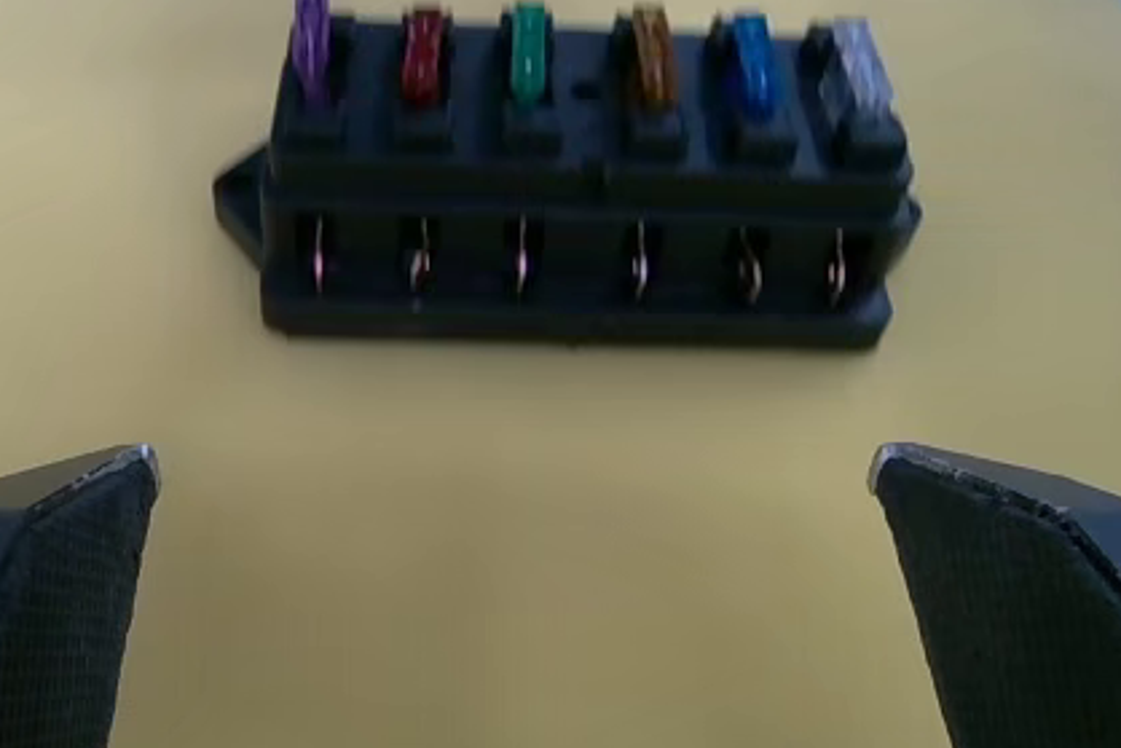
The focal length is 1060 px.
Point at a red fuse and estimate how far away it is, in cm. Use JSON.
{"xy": [425, 25], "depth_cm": 16.0}
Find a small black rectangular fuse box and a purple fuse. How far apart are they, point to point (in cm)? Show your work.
Small black rectangular fuse box: pixel (513, 178), depth ≈ 15.2 cm
Purple fuse: pixel (312, 38), depth ≈ 15.8 cm
Gap across the image ≈ 3.7 cm
Depth gap = 15.8 - 15.2 = 0.6 cm
Straight-line distance = √(gap across the image² + depth gap²) = √(3.7² + 0.6²) = 3.7 cm
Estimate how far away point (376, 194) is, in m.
0.154
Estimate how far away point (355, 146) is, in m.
0.152
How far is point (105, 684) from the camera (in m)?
0.088
